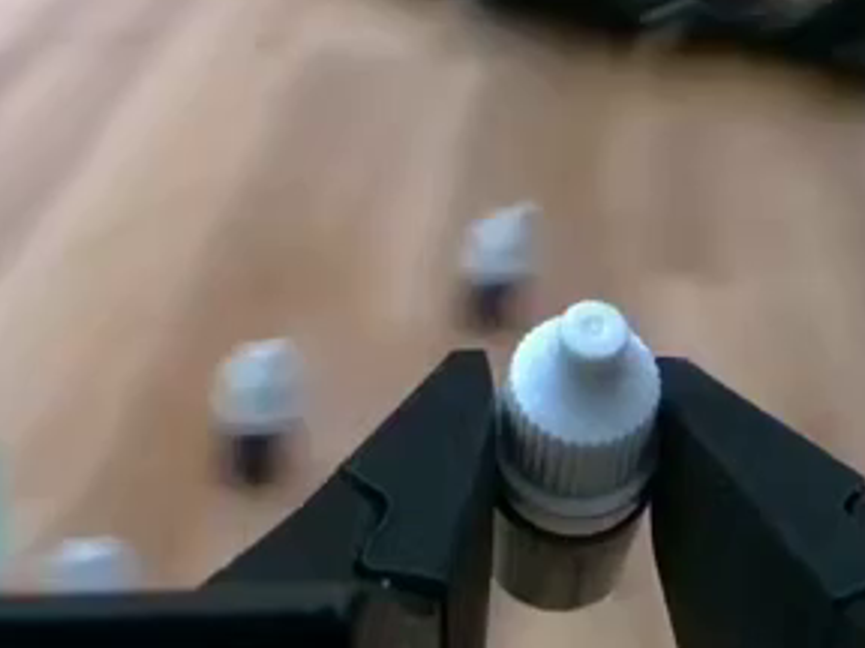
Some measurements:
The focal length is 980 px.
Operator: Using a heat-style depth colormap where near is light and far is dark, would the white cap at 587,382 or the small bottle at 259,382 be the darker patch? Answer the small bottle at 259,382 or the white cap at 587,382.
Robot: the small bottle
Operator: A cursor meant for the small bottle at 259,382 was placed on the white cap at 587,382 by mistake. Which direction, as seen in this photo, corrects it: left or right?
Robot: left
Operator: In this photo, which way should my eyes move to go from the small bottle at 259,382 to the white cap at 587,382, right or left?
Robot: right
